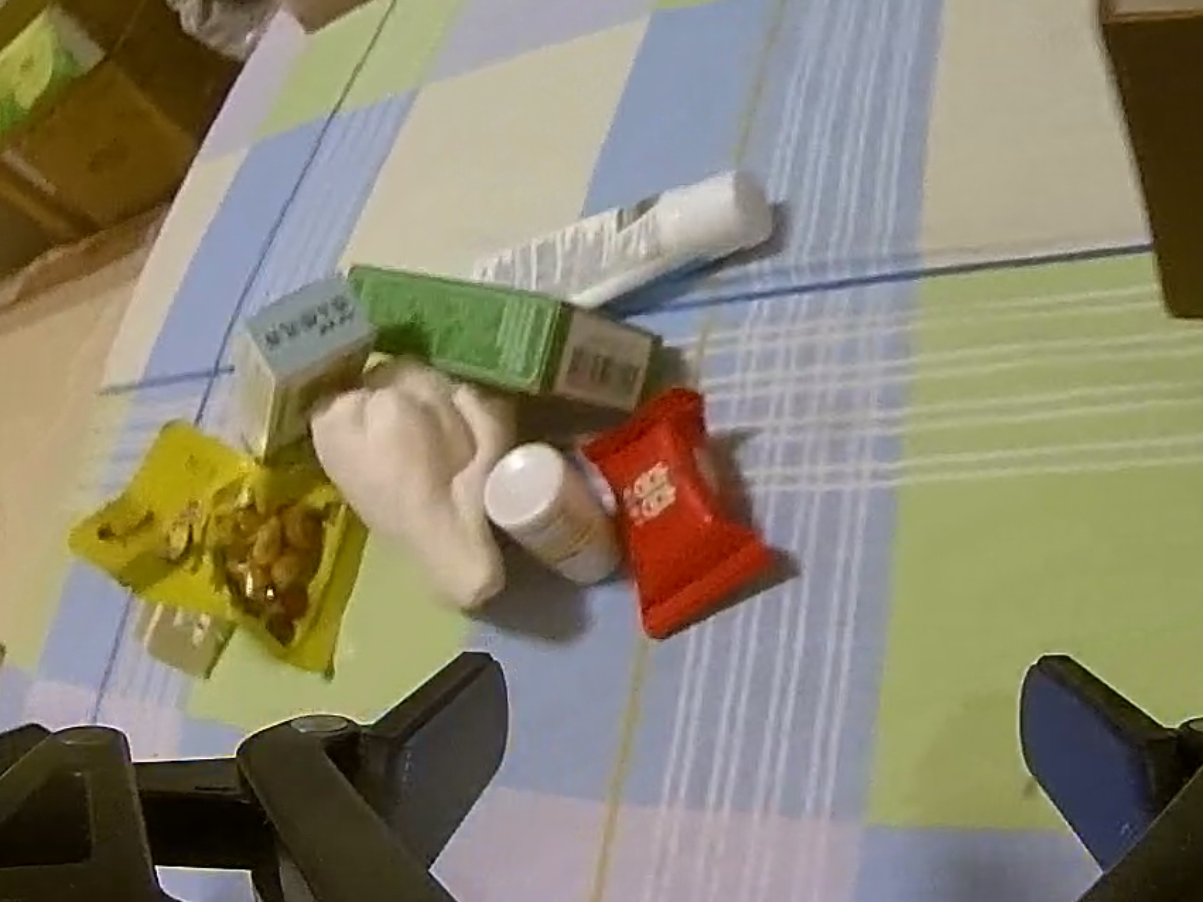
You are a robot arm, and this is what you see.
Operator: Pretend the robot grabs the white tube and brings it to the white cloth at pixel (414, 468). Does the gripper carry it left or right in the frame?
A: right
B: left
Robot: B
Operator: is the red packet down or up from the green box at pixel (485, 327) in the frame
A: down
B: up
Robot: A
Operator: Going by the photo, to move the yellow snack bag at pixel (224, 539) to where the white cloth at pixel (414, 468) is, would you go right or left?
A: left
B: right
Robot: B
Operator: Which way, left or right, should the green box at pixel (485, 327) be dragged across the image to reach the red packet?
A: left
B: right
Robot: B
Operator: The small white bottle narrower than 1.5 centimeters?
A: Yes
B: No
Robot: B
